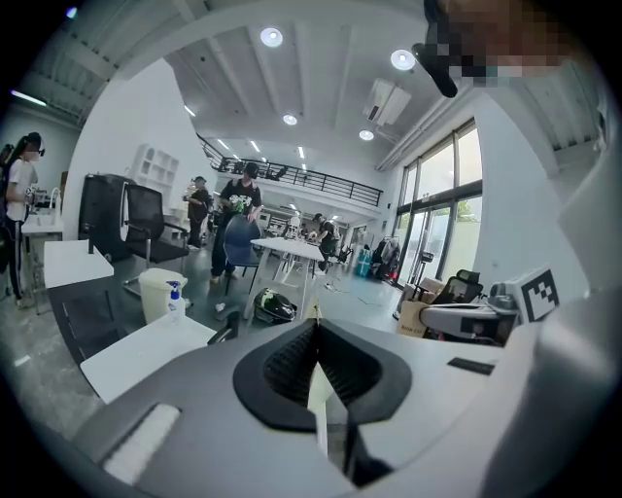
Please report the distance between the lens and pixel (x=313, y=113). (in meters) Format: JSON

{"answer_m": 4.43}

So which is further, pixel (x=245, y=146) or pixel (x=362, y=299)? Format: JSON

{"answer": "pixel (x=245, y=146)"}

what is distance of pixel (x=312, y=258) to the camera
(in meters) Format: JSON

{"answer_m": 1.10}

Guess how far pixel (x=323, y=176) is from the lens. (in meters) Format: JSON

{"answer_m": 5.64}

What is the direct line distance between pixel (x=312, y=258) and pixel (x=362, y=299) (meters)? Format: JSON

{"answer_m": 1.85}

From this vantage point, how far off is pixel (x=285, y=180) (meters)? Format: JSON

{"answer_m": 5.88}

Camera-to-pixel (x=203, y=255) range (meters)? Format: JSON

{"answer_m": 2.45}

